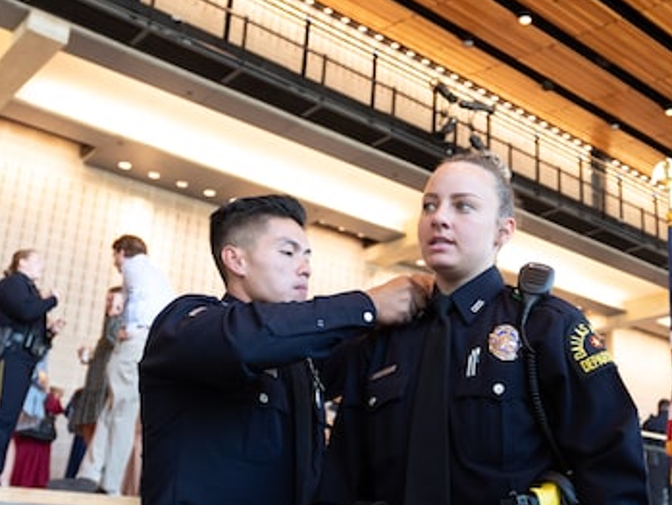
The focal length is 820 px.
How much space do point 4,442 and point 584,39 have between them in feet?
29.8

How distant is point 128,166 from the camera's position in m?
11.6

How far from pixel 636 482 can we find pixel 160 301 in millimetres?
4966

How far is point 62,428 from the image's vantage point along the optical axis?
35.7 ft

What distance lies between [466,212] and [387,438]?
600 millimetres

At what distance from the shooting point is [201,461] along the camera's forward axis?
2046 millimetres

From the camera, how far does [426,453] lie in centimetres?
186

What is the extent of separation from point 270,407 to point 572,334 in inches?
31.6

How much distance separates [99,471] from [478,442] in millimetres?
5624

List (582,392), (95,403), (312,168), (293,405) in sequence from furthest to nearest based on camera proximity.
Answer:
1. (312,168)
2. (95,403)
3. (293,405)
4. (582,392)

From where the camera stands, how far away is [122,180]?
11957 millimetres

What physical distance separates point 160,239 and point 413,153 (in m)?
3.81

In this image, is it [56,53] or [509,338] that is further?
[56,53]

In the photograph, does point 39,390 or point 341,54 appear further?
point 341,54

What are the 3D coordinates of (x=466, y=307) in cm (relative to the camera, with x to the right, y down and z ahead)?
(33, 14, 205)

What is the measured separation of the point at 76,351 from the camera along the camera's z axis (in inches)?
438

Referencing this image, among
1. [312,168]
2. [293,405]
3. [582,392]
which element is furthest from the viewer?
[312,168]

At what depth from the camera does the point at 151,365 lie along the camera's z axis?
215cm

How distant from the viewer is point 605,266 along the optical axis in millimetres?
14590

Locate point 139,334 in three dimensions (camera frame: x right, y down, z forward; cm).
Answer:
(-145, 62, 635)

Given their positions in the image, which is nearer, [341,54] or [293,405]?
[293,405]

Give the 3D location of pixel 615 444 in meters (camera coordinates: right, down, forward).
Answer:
(0.61, 0.42, 1.75)

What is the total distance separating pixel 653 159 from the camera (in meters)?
15.3
